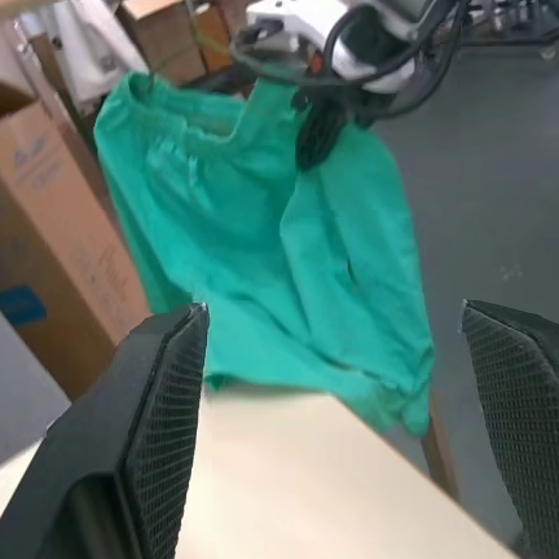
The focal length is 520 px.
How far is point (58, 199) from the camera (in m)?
1.082
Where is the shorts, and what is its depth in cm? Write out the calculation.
Position in the image: (268, 258)
Endpoints: (143, 287), (412, 220)
Span in the image = sqrt((412 - 143)**2 + (287 - 220)**2) = 277 px
Physical span ~ 23.3 cm
Distance from the camera = focal length * physical span / span in the image = 520 * 23.3 / 277 = 43.7 cm
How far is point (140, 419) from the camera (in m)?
0.066
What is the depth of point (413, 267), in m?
0.436
